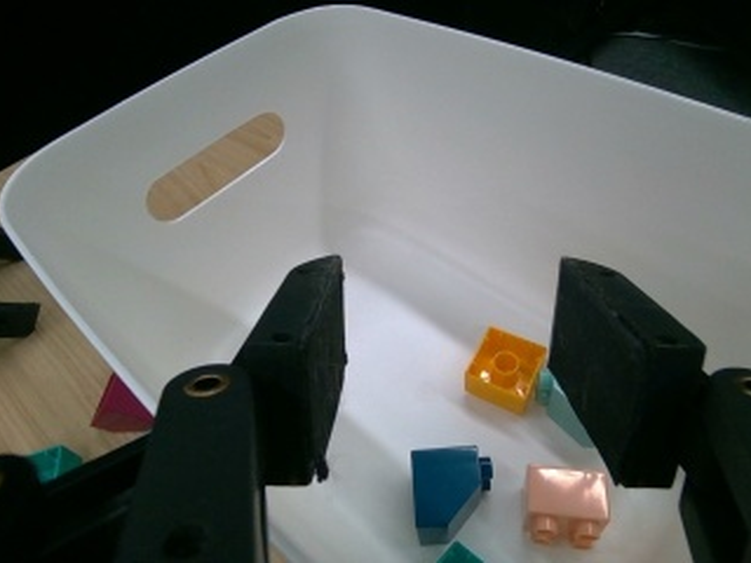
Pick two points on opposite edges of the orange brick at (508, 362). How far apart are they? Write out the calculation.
Actual size ≈ 3.5 cm
Edge pixels: (493, 402), (518, 337)
Apparent size = √((518 − 493)² + (402 − 337)²) = 70 px
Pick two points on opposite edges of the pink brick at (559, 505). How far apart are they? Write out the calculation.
Actual size ≈ 3.1 cm
Edge pixels: (527, 502), (609, 512)
Apparent size = √((609 − 527)² + (512 − 502)²) = 83 px
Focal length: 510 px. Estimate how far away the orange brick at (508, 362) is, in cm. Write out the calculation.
Distance from the camera = focal length × actual size ÷ apparent size = 510 × 3.5 ÷ 70 = 25.5 cm
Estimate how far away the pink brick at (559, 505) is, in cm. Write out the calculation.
Distance from the camera = focal length × actual size ÷ apparent size = 510 × 3.1 ÷ 83 = 19.0 cm
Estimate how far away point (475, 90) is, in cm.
23.0
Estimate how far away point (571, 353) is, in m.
0.10
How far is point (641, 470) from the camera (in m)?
0.08
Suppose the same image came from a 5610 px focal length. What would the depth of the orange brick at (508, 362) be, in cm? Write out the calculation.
Distance from the camera = focal length × actual size ÷ apparent size = 5610 × 3.5 ÷ 70 = 280.5 cm
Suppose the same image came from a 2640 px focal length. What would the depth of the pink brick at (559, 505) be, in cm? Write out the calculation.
Distance from the camera = focal length × actual size ÷ apparent size = 2640 × 3.1 ÷ 83 = 98.6 cm
